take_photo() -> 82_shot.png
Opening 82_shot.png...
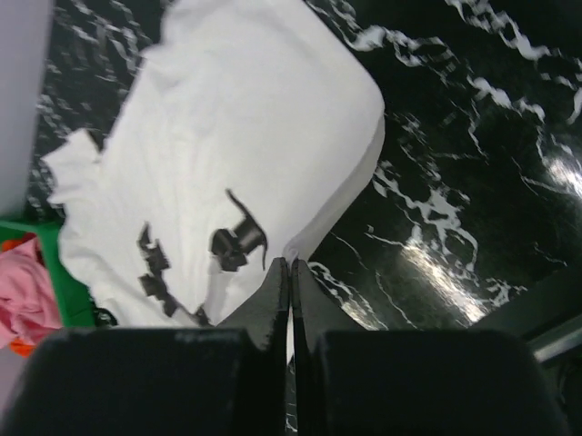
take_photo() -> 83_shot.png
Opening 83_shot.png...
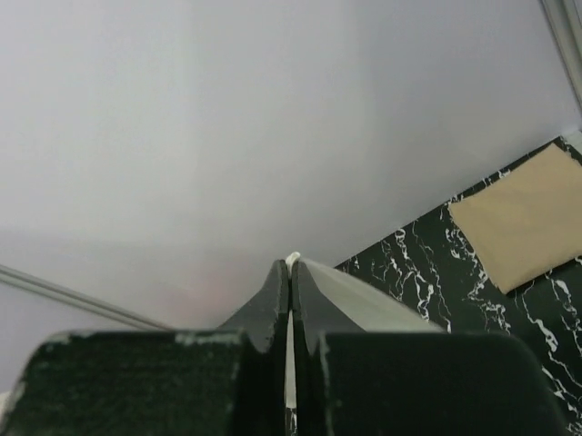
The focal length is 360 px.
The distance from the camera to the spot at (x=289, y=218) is 818 millimeters.
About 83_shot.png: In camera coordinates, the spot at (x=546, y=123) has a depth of 679 millimeters.
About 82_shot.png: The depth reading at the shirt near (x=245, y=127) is 389 millimeters.
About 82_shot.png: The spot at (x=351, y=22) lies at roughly 301 millimeters from the camera.
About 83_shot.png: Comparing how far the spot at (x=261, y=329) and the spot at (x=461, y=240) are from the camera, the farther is the spot at (x=461, y=240).
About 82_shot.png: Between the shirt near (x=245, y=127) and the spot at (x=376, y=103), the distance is 149 millimeters.
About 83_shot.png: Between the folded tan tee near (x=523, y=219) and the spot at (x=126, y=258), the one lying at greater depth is the spot at (x=126, y=258).
